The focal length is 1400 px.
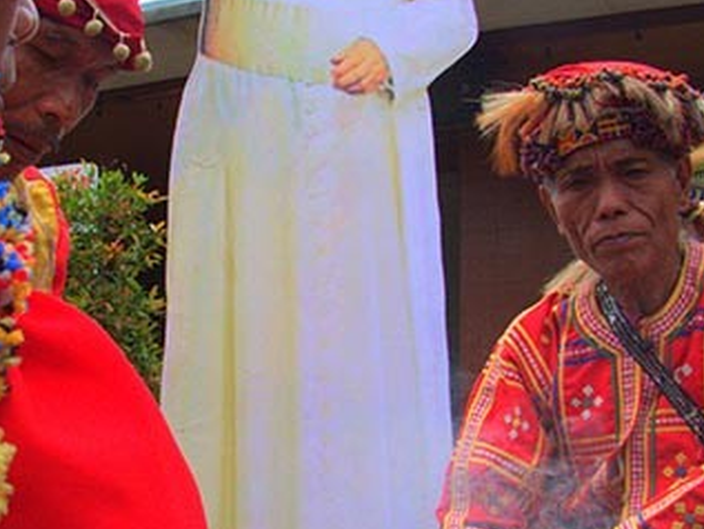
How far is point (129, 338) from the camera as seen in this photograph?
6.58 metres

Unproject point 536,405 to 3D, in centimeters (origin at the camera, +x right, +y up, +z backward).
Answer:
(52, -40, -399)

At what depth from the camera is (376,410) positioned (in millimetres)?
4756

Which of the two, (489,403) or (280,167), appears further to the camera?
(280,167)

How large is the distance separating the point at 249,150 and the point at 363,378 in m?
0.88

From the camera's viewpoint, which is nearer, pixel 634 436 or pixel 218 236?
pixel 634 436

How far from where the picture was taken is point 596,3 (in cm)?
786

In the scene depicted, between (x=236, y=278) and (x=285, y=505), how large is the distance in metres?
0.79

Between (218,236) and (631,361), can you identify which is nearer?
(631,361)

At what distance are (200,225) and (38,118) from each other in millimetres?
1399

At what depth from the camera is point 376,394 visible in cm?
476

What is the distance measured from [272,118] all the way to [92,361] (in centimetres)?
362

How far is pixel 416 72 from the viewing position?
193 inches

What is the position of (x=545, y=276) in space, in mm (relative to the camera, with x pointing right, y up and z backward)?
(1269, -82, -9326)

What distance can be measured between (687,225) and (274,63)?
5.19 feet

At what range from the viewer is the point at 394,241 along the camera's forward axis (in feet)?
15.9

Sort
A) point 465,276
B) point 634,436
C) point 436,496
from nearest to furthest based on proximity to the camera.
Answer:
point 634,436
point 436,496
point 465,276

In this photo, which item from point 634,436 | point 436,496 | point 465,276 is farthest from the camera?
point 465,276

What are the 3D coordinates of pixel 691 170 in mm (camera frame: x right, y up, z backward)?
(961, 267, -4044)

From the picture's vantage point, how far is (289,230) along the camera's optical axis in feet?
15.7

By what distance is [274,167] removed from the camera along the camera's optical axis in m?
4.83

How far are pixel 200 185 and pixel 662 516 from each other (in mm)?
2099

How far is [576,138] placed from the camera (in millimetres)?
3863
